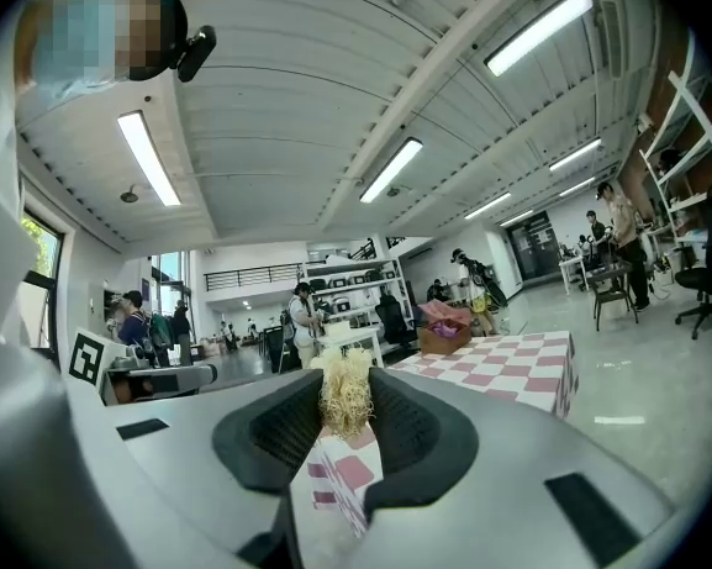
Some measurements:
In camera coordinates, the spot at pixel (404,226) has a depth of 4656mm.
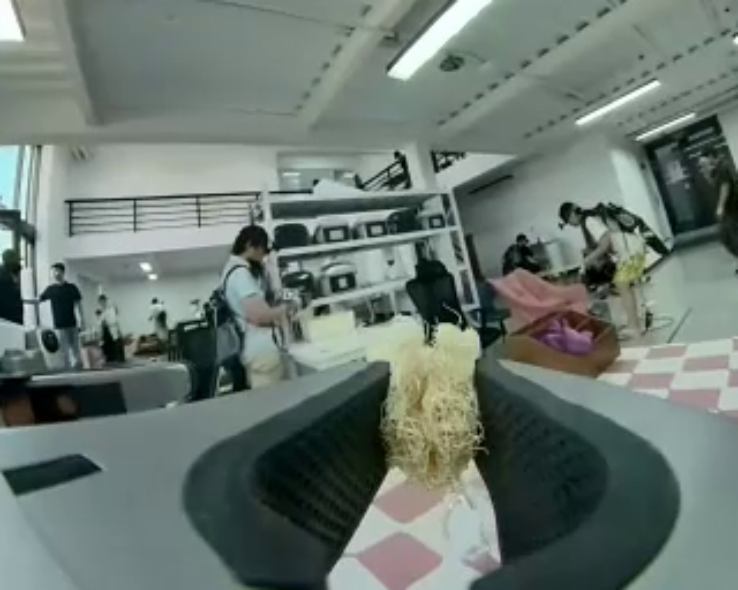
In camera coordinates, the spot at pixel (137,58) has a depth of 2022mm.
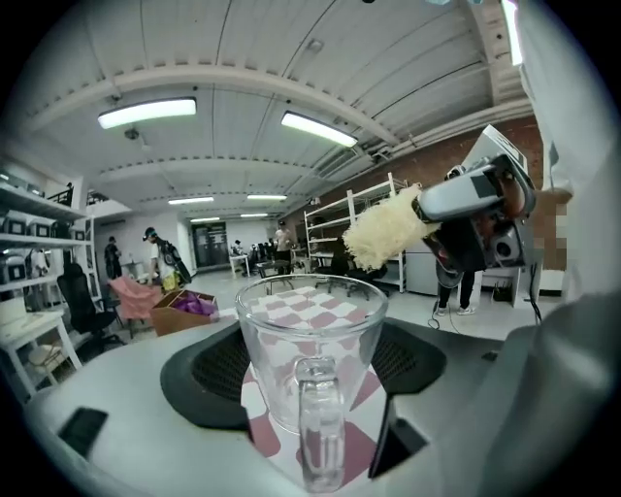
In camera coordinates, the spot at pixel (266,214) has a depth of 5494mm.
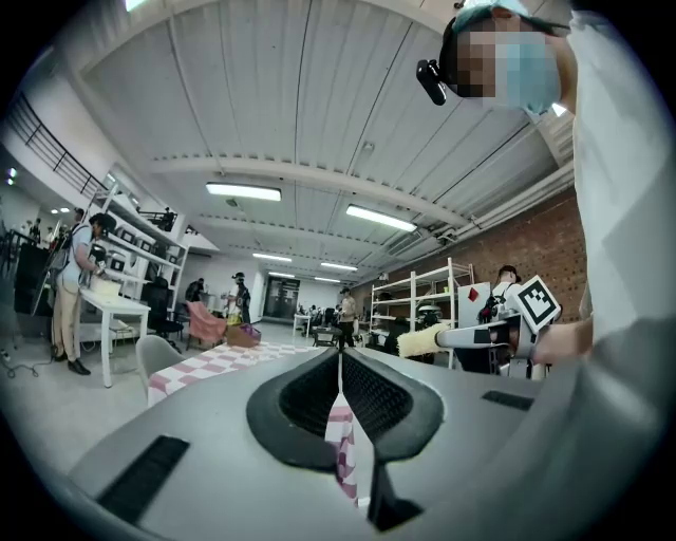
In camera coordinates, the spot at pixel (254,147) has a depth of 1629mm.
